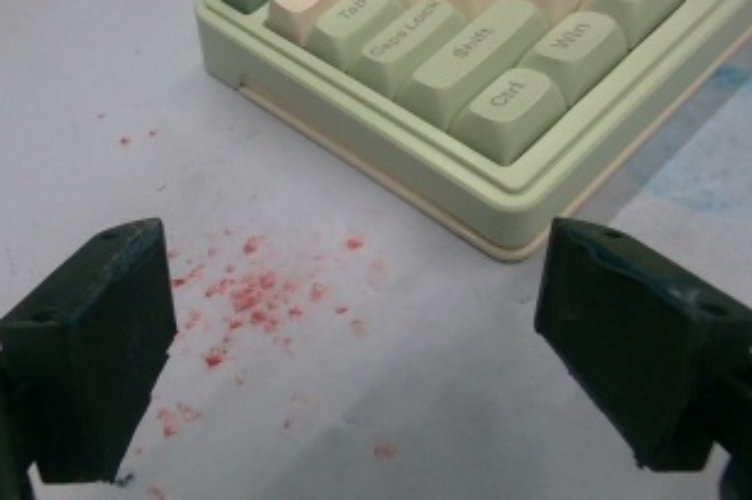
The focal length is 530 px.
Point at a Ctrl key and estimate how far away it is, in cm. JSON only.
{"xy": [518, 109], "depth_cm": 12.1}
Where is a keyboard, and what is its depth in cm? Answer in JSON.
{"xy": [486, 96], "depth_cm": 12.5}
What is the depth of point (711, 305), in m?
0.07
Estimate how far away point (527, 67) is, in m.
0.13
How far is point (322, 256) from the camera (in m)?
0.15
